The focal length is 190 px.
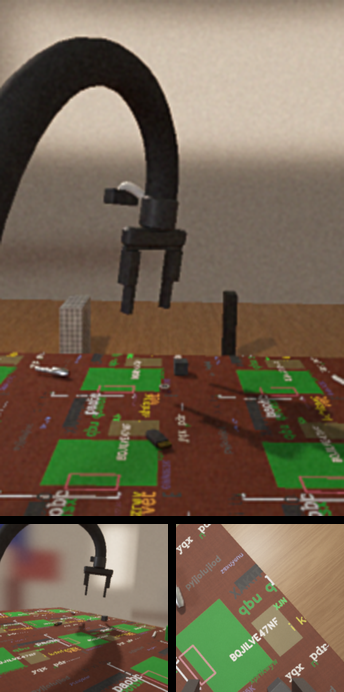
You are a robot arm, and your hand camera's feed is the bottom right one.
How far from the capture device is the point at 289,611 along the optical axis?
25.3 cm

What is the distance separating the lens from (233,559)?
25.3 centimetres

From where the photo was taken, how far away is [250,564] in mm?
254

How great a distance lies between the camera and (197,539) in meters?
0.25

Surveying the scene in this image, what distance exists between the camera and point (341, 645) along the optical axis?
1.19 metres
